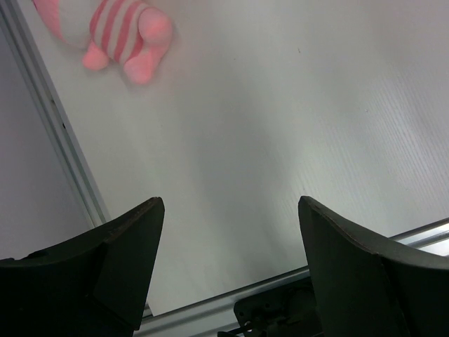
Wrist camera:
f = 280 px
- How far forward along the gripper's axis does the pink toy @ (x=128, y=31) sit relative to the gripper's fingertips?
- 25.1 centimeters
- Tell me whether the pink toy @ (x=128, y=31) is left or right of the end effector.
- Left
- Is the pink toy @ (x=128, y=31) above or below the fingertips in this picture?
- Above
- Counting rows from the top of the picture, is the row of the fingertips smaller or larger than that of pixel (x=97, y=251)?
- Smaller
